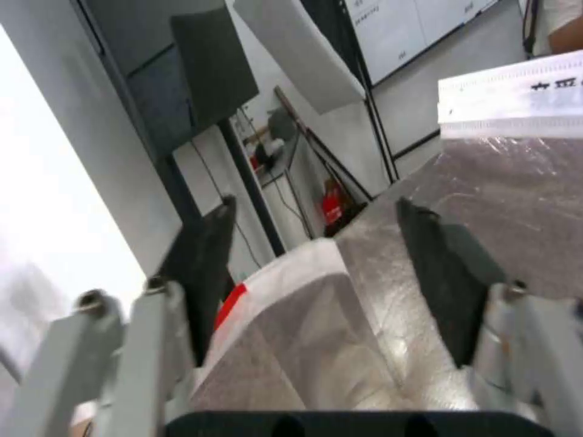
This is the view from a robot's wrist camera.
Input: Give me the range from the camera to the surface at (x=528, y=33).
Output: 169.1 cm, roughly.
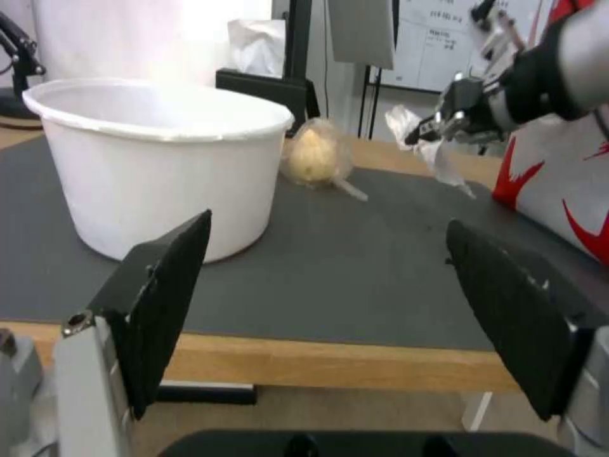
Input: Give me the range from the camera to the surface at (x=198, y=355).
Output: 20.0 cm, roughly.
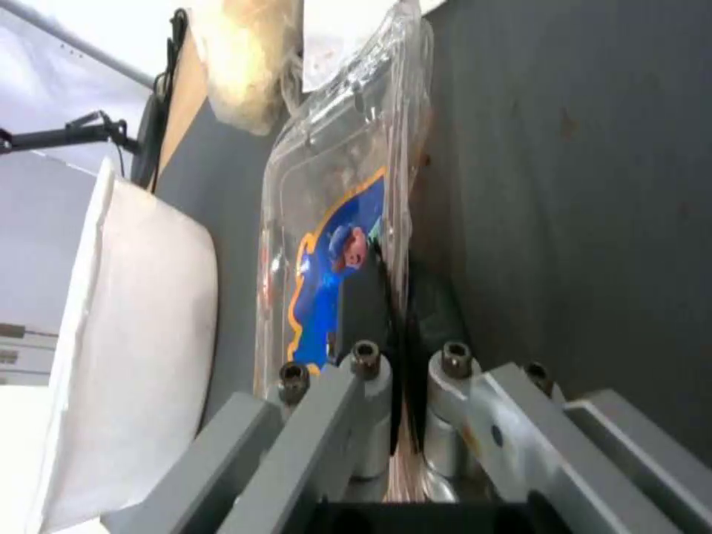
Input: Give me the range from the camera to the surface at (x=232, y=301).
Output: 26.7 cm, roughly.
